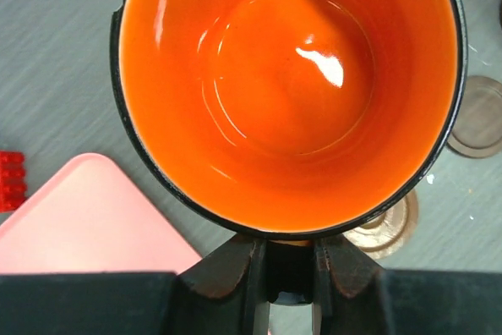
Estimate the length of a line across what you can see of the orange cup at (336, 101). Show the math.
Physical size ≈ 8.7 cm
Edge pixels: (117, 101), (458, 101)
Size in pixels = 458 − 117 = 341 px
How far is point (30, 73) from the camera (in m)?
0.41
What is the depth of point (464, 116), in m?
0.40
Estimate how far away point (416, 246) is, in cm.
40.6
